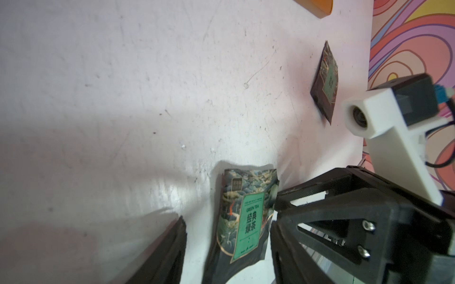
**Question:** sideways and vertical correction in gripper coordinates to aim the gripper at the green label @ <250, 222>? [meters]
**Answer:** Move the gripper 0.018 m to the right and 0.028 m down.

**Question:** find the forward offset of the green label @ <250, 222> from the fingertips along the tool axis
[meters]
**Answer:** Still 0.026 m.

